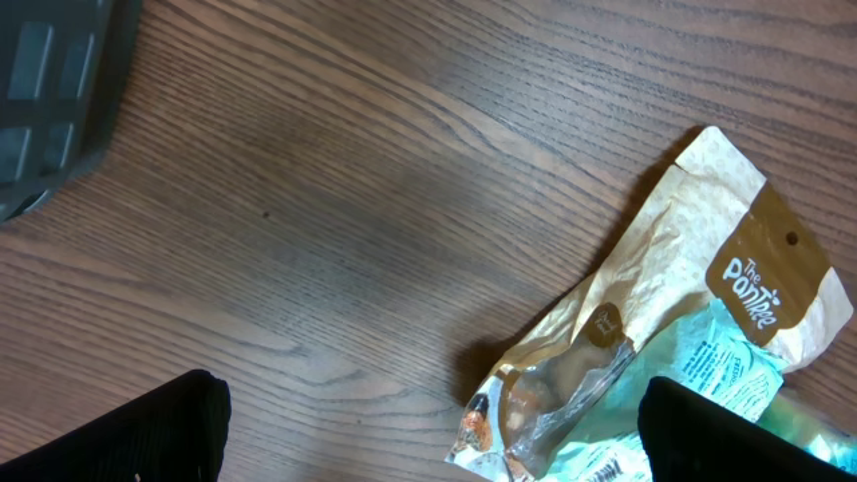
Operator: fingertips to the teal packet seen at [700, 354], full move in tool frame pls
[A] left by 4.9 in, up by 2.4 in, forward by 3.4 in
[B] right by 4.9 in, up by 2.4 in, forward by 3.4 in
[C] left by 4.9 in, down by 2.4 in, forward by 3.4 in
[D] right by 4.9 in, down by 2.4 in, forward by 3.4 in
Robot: [D] right by 4.9 in, down by 2.4 in, forward by 3.4 in
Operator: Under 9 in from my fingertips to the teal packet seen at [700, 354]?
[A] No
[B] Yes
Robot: [B] Yes
